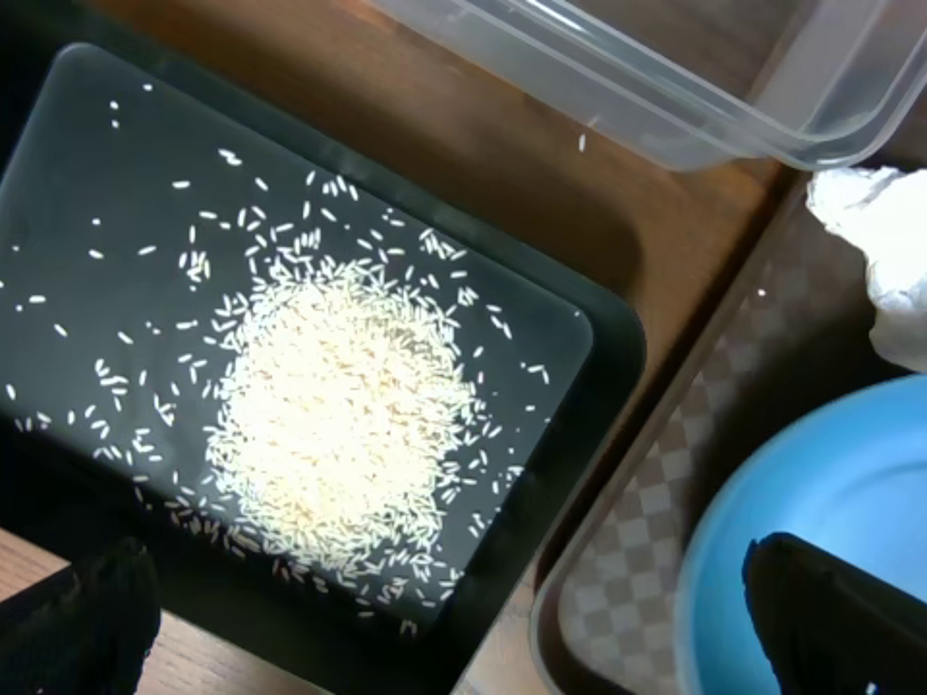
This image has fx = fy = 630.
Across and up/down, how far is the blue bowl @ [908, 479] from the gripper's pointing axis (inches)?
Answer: 7.6 in to the right, 3.6 in down
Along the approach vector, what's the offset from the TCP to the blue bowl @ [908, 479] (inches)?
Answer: 5.5 in
